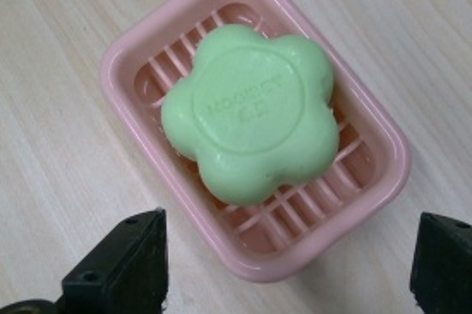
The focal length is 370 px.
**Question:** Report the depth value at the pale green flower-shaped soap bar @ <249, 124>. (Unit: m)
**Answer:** Approximately 0.126 m.

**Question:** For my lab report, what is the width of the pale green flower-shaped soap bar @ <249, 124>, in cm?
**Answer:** Something like 6.2 cm.

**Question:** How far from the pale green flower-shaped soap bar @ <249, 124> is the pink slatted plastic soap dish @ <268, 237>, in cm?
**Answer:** I'd say 5.1 cm.

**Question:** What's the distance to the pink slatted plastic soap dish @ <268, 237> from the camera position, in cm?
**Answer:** The pink slatted plastic soap dish @ <268, 237> sits about 15.7 cm away.

